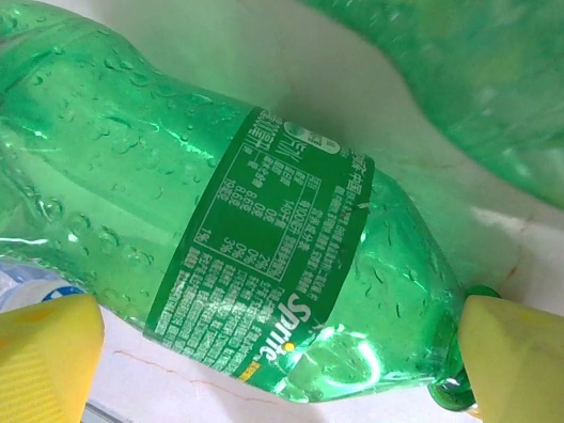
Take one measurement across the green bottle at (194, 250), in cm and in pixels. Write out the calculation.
Actual span ≈ 5.2 cm
Edges: (153, 338), (260, 110)
Span in the image = √((260 - 153)² + (338 - 110)²) = 252 px
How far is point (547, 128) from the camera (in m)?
0.096
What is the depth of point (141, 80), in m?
0.087
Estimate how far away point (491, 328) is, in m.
0.081
